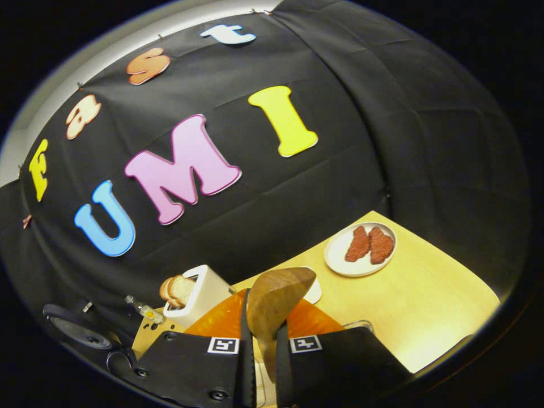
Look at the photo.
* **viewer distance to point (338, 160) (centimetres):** 68.6
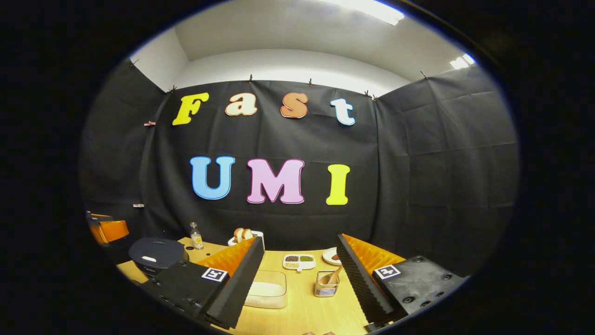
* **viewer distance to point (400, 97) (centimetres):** 99.0
